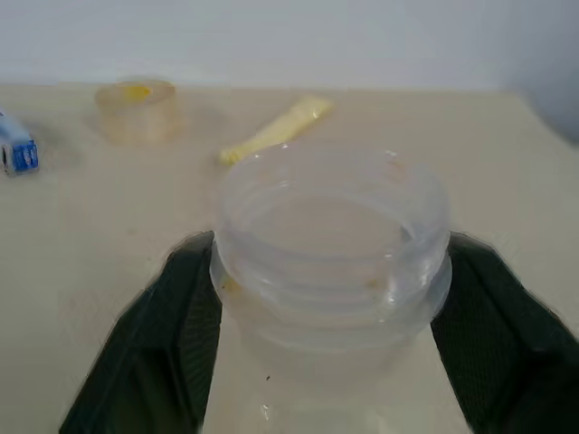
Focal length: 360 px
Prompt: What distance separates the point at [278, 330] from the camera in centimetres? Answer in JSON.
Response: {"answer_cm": 7.2}

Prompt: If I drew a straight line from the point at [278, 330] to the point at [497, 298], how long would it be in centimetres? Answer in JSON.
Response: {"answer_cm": 4.2}

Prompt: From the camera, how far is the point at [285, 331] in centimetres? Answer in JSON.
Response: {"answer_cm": 7.1}

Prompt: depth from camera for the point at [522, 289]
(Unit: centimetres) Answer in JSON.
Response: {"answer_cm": 6.6}

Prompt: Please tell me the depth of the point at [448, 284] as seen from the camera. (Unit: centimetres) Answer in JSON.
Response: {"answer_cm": 7.5}

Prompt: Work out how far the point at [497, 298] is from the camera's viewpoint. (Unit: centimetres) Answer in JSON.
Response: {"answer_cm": 6.5}

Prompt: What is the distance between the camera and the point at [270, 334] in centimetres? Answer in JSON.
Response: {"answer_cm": 7.3}

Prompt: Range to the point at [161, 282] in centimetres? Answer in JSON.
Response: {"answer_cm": 7.1}

